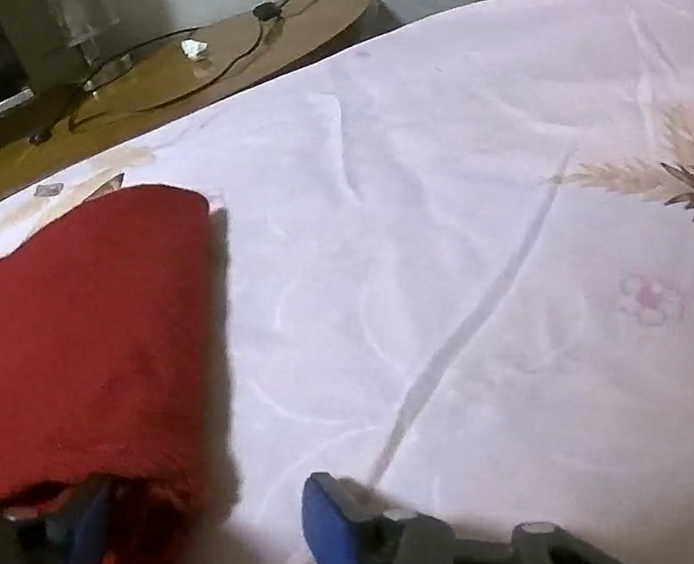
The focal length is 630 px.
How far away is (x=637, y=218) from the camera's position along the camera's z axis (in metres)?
0.212

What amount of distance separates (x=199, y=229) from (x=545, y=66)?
0.675 ft

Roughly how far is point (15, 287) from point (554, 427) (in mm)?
218

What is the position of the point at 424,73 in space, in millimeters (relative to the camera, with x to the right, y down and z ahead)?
(47, -117, 350)

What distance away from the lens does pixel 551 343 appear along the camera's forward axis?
178mm

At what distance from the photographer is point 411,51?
385mm

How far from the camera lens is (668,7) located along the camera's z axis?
1.181 feet

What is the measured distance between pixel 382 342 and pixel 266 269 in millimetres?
65

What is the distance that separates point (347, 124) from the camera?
32.2 centimetres

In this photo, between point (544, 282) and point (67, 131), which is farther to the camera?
point (67, 131)

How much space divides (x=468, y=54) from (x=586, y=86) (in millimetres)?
88

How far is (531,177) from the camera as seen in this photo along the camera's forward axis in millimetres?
247

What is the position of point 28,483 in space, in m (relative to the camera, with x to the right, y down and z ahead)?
(-0.084, 0.053, 0.150)

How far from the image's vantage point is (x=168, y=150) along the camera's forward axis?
36.4 cm

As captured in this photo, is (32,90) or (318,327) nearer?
(318,327)

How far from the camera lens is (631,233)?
8.12 inches

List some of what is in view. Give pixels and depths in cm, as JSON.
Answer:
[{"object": "garment", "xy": [24, 358], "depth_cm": 21.0}]

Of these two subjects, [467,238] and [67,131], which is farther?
[67,131]
